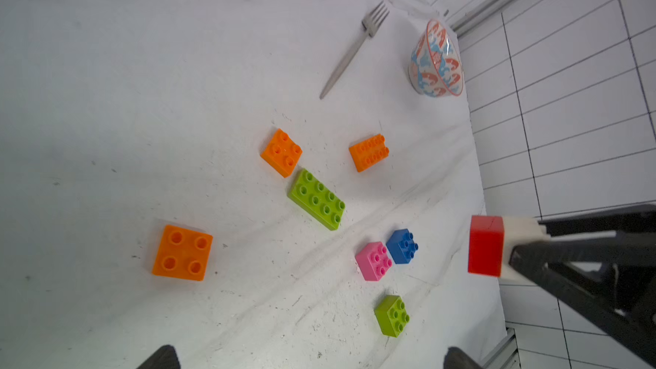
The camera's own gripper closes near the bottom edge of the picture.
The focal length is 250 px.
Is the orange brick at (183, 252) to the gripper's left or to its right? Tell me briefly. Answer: That's left.
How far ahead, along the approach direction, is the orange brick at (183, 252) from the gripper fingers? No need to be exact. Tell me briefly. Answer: Roughly 8 cm.
